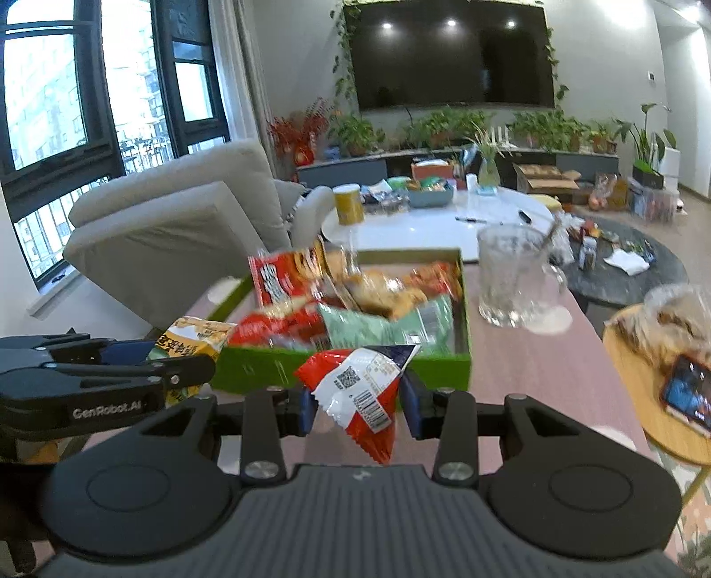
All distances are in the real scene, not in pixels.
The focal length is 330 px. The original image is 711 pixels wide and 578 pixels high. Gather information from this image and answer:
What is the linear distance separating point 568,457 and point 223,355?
12.12 inches

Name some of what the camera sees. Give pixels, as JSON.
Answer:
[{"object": "round wooden side table", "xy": [645, 400]}, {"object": "glass mug", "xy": [511, 276]}]

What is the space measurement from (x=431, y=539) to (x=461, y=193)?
1.299m

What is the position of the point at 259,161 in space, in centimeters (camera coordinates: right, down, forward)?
(-22.0, -28.5, 64.9)

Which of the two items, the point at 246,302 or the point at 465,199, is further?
the point at 465,199

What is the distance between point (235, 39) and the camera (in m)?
1.766

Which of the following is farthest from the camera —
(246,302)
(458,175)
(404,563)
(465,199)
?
(458,175)

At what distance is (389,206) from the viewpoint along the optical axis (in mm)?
1126

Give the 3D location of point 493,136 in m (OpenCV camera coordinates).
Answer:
(1.025, -1.223, 2.219)

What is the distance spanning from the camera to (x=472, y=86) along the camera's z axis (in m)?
2.070

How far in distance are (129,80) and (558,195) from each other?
2771mm

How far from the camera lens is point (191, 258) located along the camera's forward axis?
647mm

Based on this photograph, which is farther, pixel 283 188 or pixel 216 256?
pixel 283 188

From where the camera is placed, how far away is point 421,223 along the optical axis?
97.6cm

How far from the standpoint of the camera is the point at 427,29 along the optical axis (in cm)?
186.3

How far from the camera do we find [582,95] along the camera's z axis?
1.912 meters

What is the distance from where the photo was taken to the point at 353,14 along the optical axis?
1853 millimetres

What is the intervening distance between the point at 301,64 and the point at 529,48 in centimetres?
182.2
